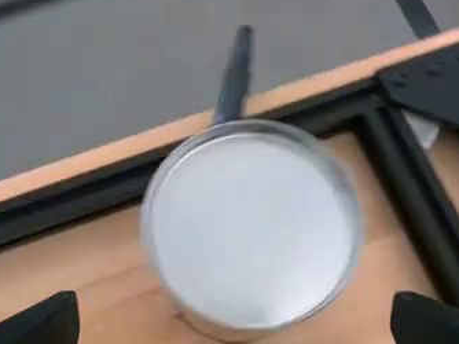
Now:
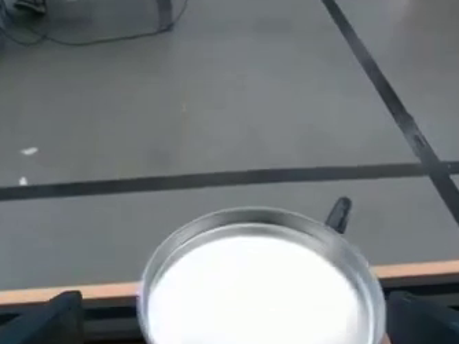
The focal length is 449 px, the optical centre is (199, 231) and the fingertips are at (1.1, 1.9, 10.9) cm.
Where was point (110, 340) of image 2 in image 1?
[68, 221]
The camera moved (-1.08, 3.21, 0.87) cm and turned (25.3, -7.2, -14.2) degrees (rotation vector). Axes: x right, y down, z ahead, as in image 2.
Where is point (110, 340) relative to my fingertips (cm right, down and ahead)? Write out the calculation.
Match in image 1: (68, 221)
Lens distortion: small
Without the rotation = (68, 221) rotated by (-25.3, 7.2, 14.2) degrees = (101, 398)
Disparity in y = 398 - 340 = 58 px
Pixels from centre = 398 - 231 = 167 px
Depth = (focal length * move down - pixels from centre * move ahead) / disparity = (449 * 3.21 - 167 * 0.87) / 58 = (1441.29 - 145.29) / 58 = 1296 / 58 = 22.3 cm
Right of the camera = (x - centre x) * depth / focal length = (110 - 199) * 22.3 / 449 = -4.4 cm
Down from the camera = (y - centre y) * depth / focal length = (340 - 231) * 22.3 / 449 = 5.4 cm
Offset = (right, down, depth) - fingertips = (-4.4, 5.4, 22.3) - (1.1, 1.9, 10.9) = (-5.5, 3.5, 11.4) cm
Between the fingers? no
